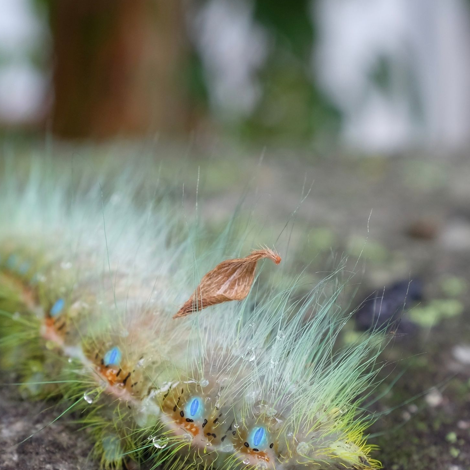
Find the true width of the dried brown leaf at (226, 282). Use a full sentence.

Edge to edge, the dried brown leaf at (226, 282) spans 0.5 cm.

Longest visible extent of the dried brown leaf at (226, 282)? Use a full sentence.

The longest visible dimension of the dried brown leaf at (226, 282) is 1.5 cm.

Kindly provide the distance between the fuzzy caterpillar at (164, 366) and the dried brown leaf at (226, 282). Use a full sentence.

In the real scene, the fuzzy caterpillar at (164, 366) and the dried brown leaf at (226, 282) are separated by 1.4 cm, point to point.

